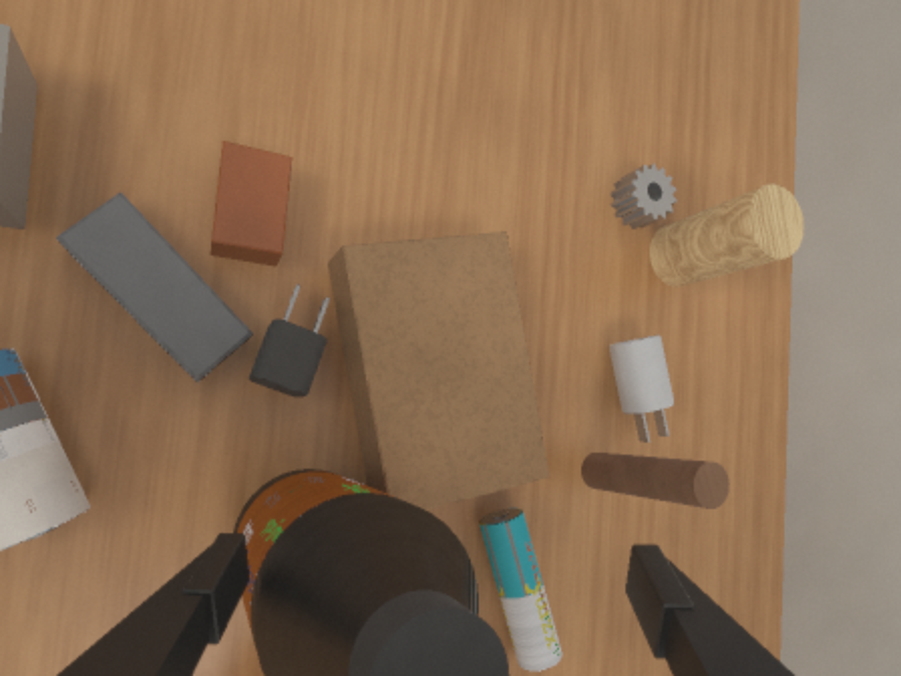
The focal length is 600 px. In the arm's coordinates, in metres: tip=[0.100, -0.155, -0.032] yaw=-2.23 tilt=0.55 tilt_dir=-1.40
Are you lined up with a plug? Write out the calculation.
Plug: pixel (290, 355)
Where the gripper would land: (402, 542)
Error right in the image ~ -0.027 m
Error up in the image ~ 0.060 m
Image right, in the arm's axes = (cos(yaw), sin(yaw)) = (cos(-2.23), sin(-2.23)) = (-0.612, -0.790)
Image up, in the arm's axes = (-sin(yaw), cos(yaw)) = (0.790, -0.612)
Move = error right * image right + error up * image up = -0.027 * (-0.612, -0.790) + 0.060 * (0.790, -0.612) = (0.064, -0.015) m
New position = tip + move = (0.100, -0.155) + (0.064, -0.015) = (0.164, -0.170) m
Distance to move = sqrt(0.064**2 + (-0.015)**2) = 0.066 m
Lined up (within 0.02 m)? 0.066 >= 0.02, so no
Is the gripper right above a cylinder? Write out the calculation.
Cylinder: pixel (658, 477)
Where the gripper would land: (402, 542)
Error right in the image ~ 0.126 m
Error up in the image ~ 0.014 m
Image right, in the arm's axes = (cos(yaw), sin(yaw)) = (cos(-2.23), sin(-2.23)) = (-0.612, -0.790)
Image up, in the arm's axes = (-sin(yaw), cos(yaw)) = (0.790, -0.612)
Move = error right * image right + error up * image up = 0.126 * (-0.612, -0.790) + 0.014 * (0.790, -0.612) = (-0.066, -0.108) m
New position = tip + move = (0.100, -0.155) + (-0.066, -0.108) = (0.034, -0.263) m
Distance to move = sqrt((-0.066)**2 + (-0.108)**2) = 0.127 m
Lined up (within 0.02 m)? 0.127 >= 0.02, so no
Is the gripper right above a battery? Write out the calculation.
Battery: pixel (521, 588)
Where the gripper would land: (402, 542)
Error right in the image ~ 0.079 m
Error up in the image ~ -0.037 m
Image right, in the arm's axes = (cos(yaw), sin(yaw)) = (cos(-2.23), sin(-2.23)) = (-0.612, -0.790)
Image up, in the arm's axes = (-sin(yaw), cos(yaw)) = (0.790, -0.612)
Move = error right * image right + error up * image up = 0.079 * (-0.612, -0.790) + (-0.037) * (0.790, -0.612) = (-0.078, -0.040) m
New position = tip + move = (0.100, -0.155) + (-0.078, -0.040) = (0.022, -0.195) m
Distance to move = sqrt((-0.078)**2 + (-0.040)**2) = 0.088 m
Lined up (within 0.02 m)? 0.088 >= 0.02, so no
